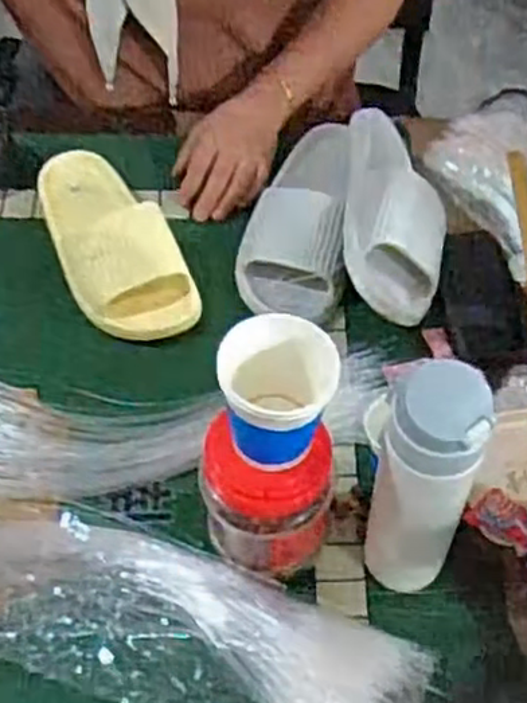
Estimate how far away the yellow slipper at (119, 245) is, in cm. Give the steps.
Edge pixels: (70, 150), (156, 340)
Actual size across the view ≈ 20.1 cm
Apparent size = √((156 - 70)² + (340 - 150)²) = 209 px
Focal length ≈ 890 px
Distance = focal length · actual size / apparent size = 890 · 20.1 / 209 = 85.6 cm
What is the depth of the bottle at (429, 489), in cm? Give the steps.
Edge pixels: (458, 359), (376, 582)
Actual size across the view ≈ 16.0 cm
Apparent size = √((458 - 376)² + (582 - 359)²) = 238 px
Distance = focal length · actual size / apparent size = 890 · 16.0 / 238 = 59.8 cm
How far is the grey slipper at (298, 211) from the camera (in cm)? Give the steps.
Edge pixels: (320, 124), (316, 323)
Actual size across the view ≈ 19.2 cm
Apparent size = √((320 - 316)² + (323 - 124)²) = 199 px
Distance = focal length · actual size / apparent size = 890 · 19.2 / 199 = 85.9 cm
